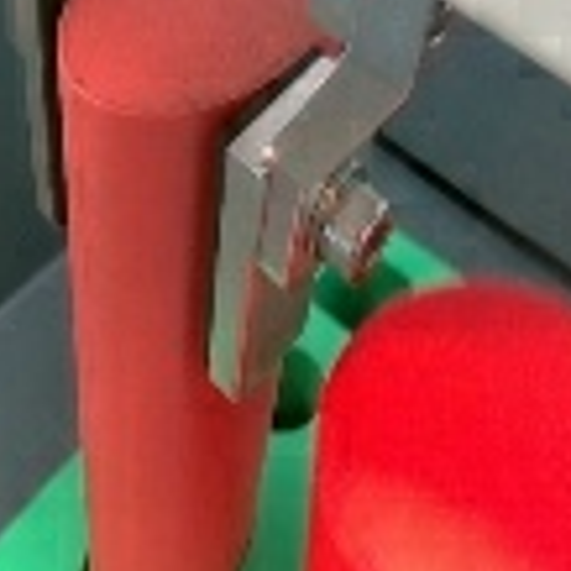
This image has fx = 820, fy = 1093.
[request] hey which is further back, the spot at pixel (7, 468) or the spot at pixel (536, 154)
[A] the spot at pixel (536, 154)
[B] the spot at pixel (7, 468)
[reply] [A] the spot at pixel (536, 154)
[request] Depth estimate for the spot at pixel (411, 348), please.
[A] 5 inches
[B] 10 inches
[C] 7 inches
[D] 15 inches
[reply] [A] 5 inches
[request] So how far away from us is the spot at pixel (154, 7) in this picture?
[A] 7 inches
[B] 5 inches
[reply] [B] 5 inches
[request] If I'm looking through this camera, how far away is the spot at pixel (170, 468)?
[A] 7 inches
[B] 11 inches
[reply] [A] 7 inches
